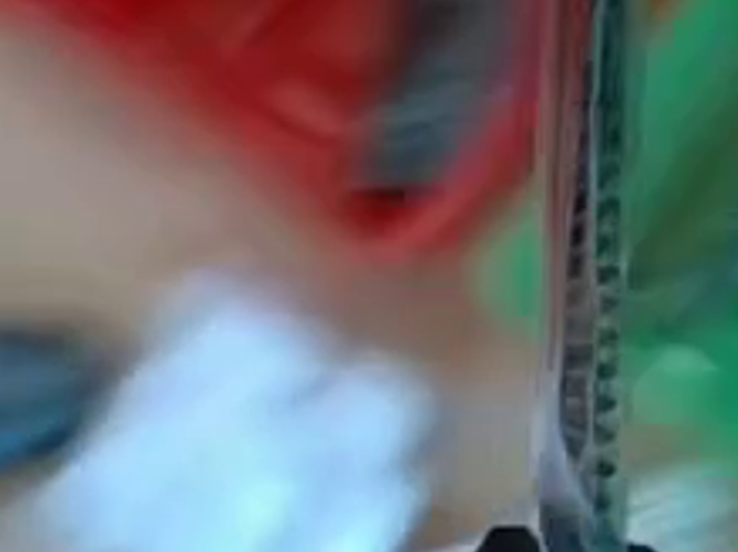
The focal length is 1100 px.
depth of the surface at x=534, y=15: 269 millimeters
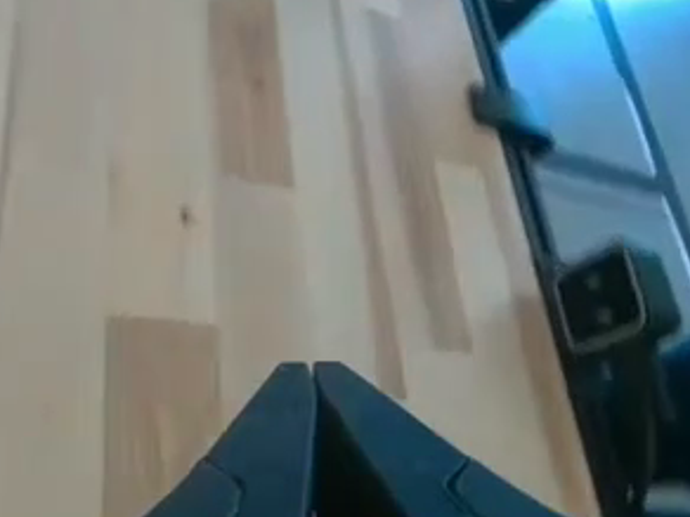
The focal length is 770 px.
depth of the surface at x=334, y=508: 87 millimeters
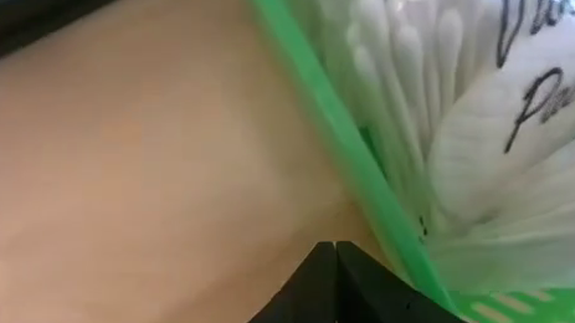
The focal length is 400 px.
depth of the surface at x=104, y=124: 130 millimeters
